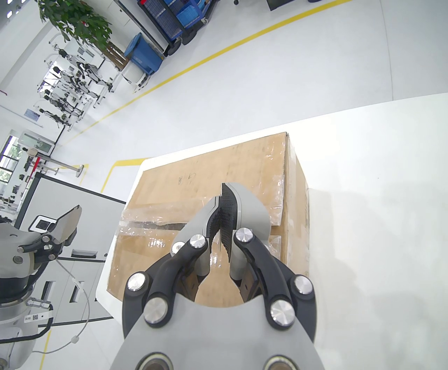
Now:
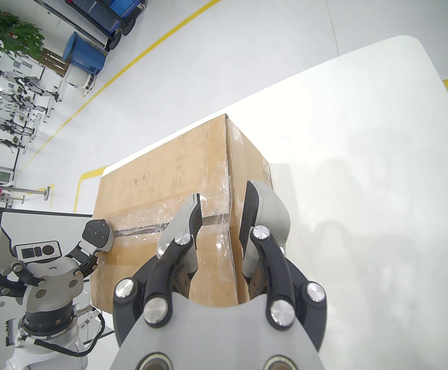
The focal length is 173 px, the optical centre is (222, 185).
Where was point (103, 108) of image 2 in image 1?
[150, 105]
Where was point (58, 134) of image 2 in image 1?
[103, 120]
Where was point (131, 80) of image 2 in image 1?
[180, 84]
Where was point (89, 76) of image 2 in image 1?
[143, 75]
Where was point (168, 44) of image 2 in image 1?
[221, 58]
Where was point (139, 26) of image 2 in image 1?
[199, 38]
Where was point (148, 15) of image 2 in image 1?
[209, 29]
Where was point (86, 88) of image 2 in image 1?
[139, 85]
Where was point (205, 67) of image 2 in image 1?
[252, 84]
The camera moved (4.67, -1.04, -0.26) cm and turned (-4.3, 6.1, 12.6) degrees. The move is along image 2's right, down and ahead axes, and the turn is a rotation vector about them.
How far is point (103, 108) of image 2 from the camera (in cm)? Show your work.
Match in image 1: (150, 105)
Lens distortion: too large to triangulate
Depth by eye ≈ 229.9 cm
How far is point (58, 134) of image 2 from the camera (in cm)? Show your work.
Match in image 1: (103, 120)
Lens distortion: too large to triangulate
Depth by eye ≈ 317.4 cm
